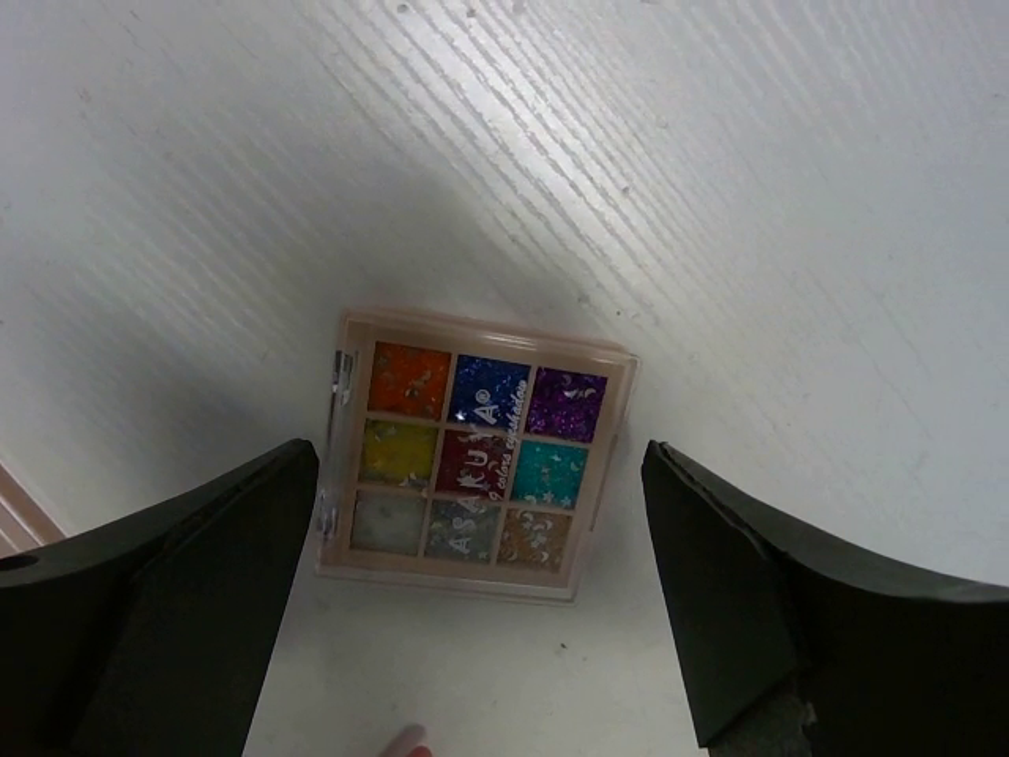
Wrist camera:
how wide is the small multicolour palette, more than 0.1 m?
no
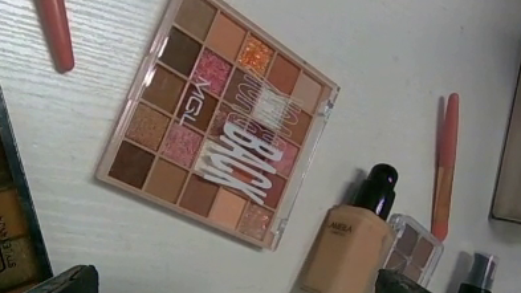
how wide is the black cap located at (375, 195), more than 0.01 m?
yes
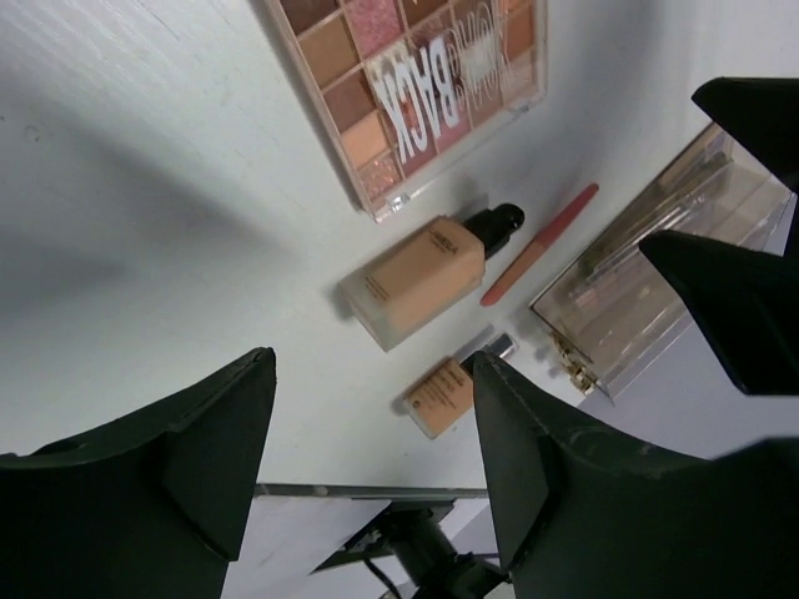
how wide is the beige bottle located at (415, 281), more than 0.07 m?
no
